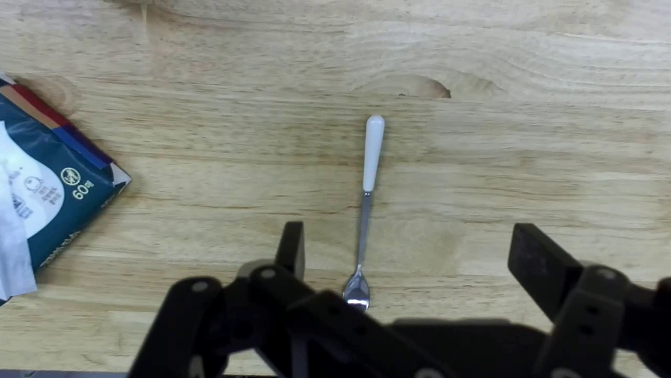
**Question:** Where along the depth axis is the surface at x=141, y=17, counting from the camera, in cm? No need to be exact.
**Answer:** Approximately 27 cm.

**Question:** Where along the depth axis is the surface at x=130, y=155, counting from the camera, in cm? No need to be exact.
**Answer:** Approximately 30 cm.

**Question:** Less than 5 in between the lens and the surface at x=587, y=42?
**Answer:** No.

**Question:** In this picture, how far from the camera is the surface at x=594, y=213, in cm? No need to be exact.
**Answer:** Approximately 33 cm.

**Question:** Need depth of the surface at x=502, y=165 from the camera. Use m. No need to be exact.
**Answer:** Approximately 0.31 m.

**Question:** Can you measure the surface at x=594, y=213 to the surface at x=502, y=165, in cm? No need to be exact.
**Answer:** Approximately 10 cm.

